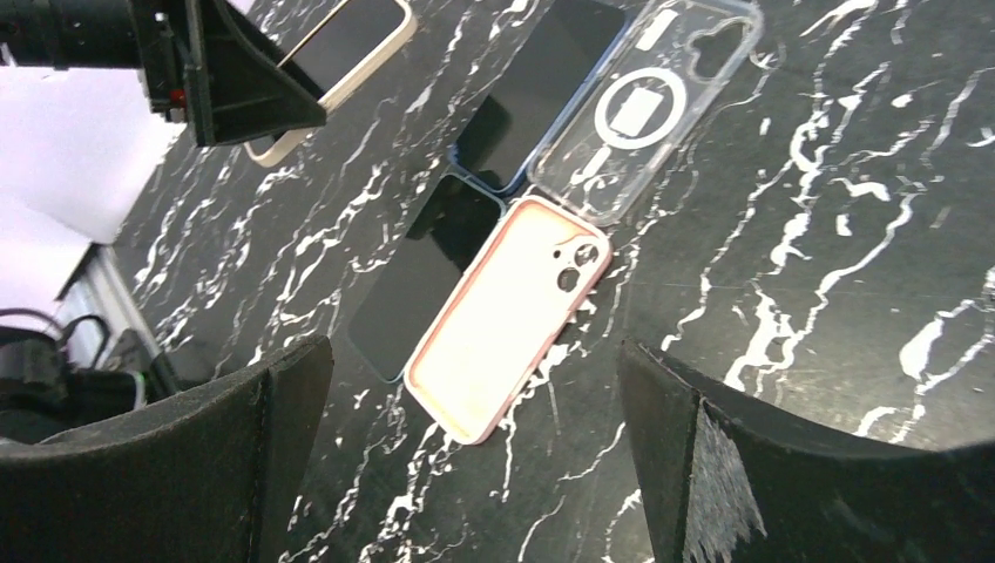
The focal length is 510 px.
Range to the dark phone at (x=316, y=59)? I need it in cm. Round it. -> 35 cm
I need the length of the phone case at (x=547, y=251). I need it in cm. Round it. -> 15 cm
From the image, estimate how long the black phone at (x=451, y=229) really is. I need it in cm. Round it. -> 15 cm
